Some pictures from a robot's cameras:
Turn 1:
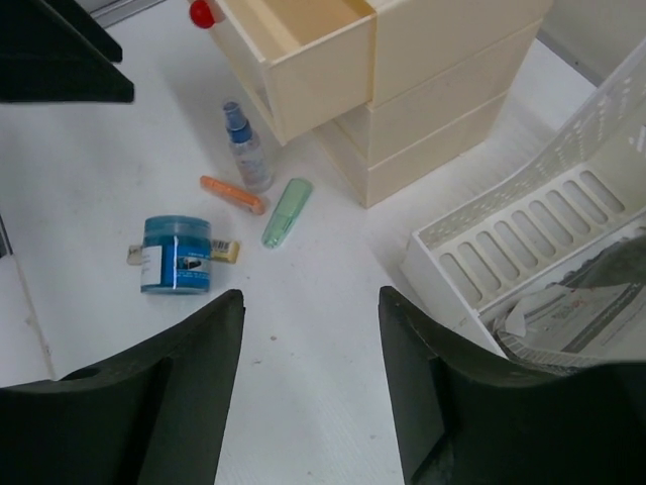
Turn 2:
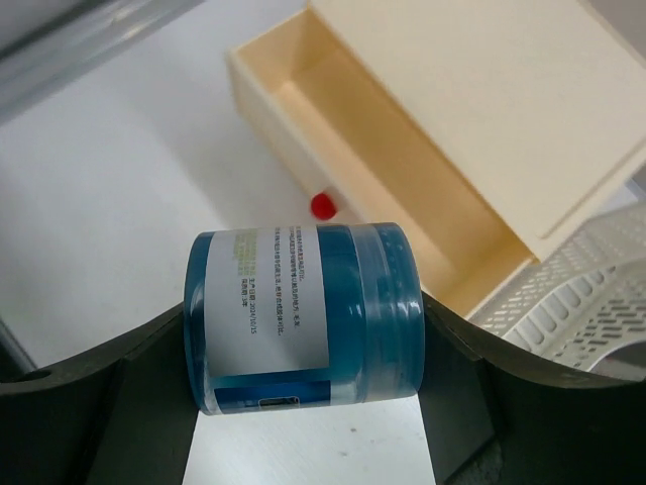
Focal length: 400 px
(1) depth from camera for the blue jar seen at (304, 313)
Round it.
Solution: 11 cm
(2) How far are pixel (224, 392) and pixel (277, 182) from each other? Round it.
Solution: 39 cm
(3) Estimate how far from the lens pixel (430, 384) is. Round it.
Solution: 11 cm
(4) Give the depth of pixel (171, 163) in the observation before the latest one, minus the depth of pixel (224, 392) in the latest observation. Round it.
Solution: 38 cm
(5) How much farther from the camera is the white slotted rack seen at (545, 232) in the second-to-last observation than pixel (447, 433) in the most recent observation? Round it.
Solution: 32 cm
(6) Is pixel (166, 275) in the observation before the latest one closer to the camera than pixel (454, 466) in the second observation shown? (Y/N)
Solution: N
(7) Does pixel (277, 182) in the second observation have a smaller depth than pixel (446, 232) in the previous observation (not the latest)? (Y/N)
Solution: N
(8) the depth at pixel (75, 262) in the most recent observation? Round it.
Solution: 44 cm
